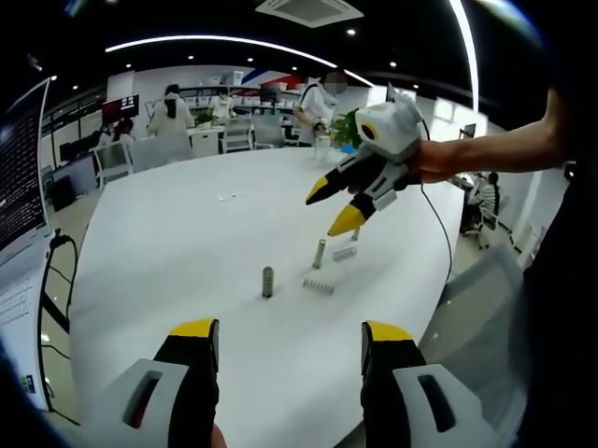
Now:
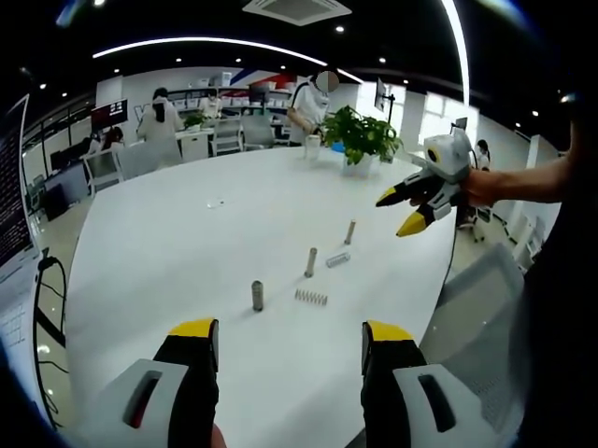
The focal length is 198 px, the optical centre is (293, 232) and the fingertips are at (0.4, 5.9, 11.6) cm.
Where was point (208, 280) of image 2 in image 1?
[218, 268]
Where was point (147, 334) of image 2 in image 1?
[151, 319]
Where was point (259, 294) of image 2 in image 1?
[269, 280]
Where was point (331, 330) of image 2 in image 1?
[336, 320]
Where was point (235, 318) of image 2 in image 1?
[243, 304]
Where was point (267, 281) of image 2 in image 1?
[278, 268]
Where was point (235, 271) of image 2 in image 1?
[244, 261]
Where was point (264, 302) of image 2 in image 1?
[274, 289]
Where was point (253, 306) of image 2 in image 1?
[262, 292]
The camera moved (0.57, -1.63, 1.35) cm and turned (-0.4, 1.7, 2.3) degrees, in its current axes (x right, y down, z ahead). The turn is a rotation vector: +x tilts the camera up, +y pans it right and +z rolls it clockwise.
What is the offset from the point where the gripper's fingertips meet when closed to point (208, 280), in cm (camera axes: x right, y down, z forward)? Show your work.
In image 1: (218, 268)
Lens distortion: too large to triangulate
Depth ≈ 31.4 cm
Right of the camera ≈ -14.7 cm
Down from the camera ≈ 8.3 cm
From the fingertips = (right, down, depth) - fingertips = (-14.7, 8.3, 31.4) - (0.4, 5.9, 11.6) = (-15.1, 2.4, 19.8) cm
Would the fingertips close on that exact spot? no
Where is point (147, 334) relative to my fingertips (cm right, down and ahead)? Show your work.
In image 1: (151, 319)
Lens distortion: too large to triangulate
Depth ≈ 20.3 cm
Right of the camera ≈ -21.7 cm
Down from the camera ≈ 15.1 cm
From the fingertips = (right, down, depth) - fingertips = (-21.7, 15.1, 20.3) - (0.4, 5.9, 11.6) = (-22.1, 9.2, 8.7) cm
Would the fingertips close on that exact spot? no
